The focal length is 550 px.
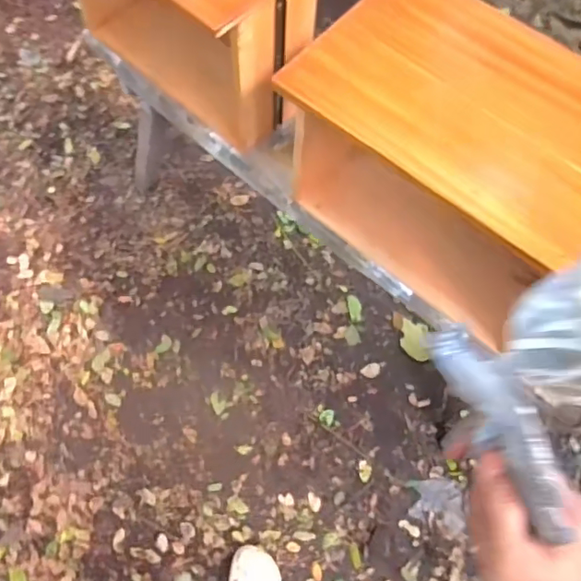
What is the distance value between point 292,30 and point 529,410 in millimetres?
847

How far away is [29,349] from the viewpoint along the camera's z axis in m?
1.35

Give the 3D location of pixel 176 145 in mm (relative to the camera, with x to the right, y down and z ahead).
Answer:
(-321, -402, 1503)

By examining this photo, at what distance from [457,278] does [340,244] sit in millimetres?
233

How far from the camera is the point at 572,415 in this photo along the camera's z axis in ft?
3.06

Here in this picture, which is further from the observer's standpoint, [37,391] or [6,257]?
[6,257]

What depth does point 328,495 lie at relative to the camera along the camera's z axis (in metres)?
1.26

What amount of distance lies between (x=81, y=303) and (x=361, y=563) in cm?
91.9

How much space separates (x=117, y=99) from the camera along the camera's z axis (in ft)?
5.46

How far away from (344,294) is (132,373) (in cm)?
58.4

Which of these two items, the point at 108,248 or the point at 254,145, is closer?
the point at 254,145

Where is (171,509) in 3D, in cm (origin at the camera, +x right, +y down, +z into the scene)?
(-27.7, 50.3, 123.7)

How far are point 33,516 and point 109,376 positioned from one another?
35.1 cm

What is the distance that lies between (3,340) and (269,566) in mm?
851

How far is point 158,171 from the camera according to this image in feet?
5.16

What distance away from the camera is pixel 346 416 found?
1.34 m

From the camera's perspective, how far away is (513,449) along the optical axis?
327 millimetres

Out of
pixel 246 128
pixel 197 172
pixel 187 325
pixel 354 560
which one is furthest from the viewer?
pixel 197 172

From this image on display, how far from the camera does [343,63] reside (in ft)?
2.55

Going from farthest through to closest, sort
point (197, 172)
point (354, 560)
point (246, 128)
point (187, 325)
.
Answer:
point (197, 172) → point (187, 325) → point (354, 560) → point (246, 128)

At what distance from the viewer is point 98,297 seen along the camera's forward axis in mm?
1401

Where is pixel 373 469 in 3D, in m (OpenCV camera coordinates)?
(0.189, 0.422, 1.291)

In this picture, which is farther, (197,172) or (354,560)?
(197,172)
